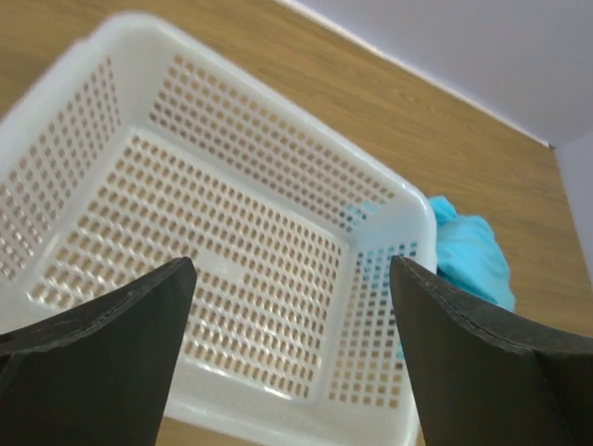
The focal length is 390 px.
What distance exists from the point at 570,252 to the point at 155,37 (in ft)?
2.723

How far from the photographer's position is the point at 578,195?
84.3 cm

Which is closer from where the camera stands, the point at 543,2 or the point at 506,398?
the point at 506,398

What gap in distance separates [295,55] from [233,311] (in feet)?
1.195

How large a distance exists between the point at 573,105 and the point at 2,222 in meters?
0.959

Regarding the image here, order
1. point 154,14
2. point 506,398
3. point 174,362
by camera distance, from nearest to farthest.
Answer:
point 506,398, point 174,362, point 154,14

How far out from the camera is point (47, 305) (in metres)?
0.301

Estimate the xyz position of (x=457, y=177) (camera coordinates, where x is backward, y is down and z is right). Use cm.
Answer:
(-64.5, -7.7, 27.1)

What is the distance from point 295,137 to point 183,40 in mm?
124

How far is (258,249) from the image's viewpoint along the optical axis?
41.1cm

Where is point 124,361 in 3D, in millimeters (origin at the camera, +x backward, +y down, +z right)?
(-96, 34, -42)

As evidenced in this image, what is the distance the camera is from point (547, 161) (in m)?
0.855

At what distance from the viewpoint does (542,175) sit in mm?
817

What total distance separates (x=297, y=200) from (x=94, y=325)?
35.8 centimetres

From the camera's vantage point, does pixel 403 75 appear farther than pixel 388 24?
Yes

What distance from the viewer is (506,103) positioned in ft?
2.554

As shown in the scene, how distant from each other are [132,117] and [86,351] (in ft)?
1.096

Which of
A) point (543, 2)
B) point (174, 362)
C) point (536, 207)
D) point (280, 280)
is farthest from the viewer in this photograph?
point (536, 207)

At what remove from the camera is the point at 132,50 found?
309 millimetres

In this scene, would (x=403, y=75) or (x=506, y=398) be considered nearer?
(x=506, y=398)

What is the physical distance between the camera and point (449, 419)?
0.091 meters

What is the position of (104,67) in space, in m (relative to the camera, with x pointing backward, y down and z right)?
(-0.290, -0.115, -0.142)

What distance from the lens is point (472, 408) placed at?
0.079m
